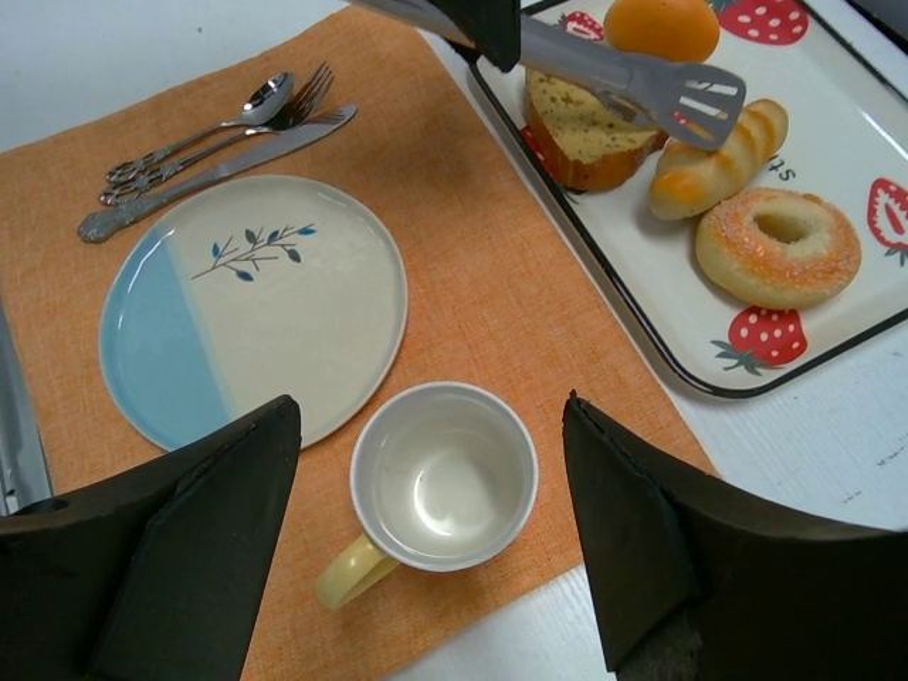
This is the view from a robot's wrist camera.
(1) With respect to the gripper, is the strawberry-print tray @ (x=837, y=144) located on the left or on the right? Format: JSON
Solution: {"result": "right"}
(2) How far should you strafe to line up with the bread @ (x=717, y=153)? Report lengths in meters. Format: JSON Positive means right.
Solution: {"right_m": 0.173}
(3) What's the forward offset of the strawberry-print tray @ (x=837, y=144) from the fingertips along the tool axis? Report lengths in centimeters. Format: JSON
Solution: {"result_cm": 29.6}
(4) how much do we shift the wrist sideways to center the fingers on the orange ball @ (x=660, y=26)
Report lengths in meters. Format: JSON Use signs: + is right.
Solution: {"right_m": 0.156}
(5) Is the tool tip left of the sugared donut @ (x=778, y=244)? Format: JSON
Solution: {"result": true}
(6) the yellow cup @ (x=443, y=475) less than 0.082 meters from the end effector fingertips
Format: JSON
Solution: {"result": false}
